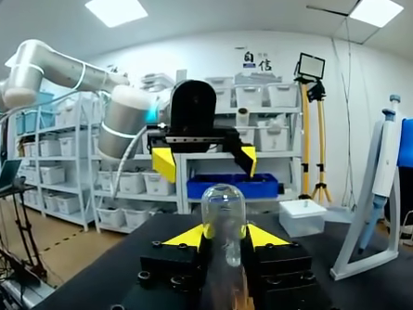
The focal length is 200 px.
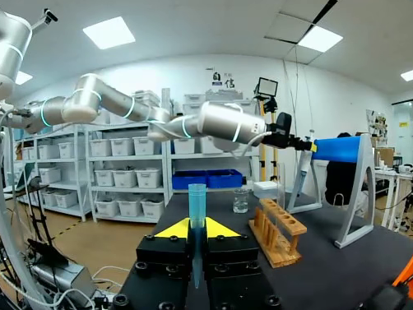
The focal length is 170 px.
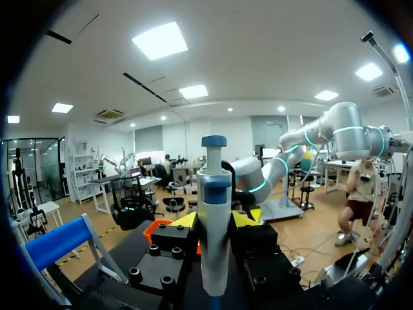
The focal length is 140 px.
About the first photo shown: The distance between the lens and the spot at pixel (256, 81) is 223 cm.
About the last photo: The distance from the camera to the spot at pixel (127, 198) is 159 cm.
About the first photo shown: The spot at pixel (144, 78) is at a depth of 192 cm.
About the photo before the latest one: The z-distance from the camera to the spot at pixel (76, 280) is 55 cm.
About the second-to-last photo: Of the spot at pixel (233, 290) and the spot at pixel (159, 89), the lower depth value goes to the spot at pixel (233, 290).
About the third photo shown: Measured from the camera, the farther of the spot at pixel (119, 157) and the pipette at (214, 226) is the spot at pixel (119, 157).
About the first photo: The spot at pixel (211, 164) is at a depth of 235 cm.
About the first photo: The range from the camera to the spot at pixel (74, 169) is 264 cm.
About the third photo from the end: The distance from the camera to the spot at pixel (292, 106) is 170 cm.
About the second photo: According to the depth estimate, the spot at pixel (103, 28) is 147 cm from the camera.
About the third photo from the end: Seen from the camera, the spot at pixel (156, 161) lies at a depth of 21 cm.
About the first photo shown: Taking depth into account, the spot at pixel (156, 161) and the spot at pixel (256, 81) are 231 cm apart.
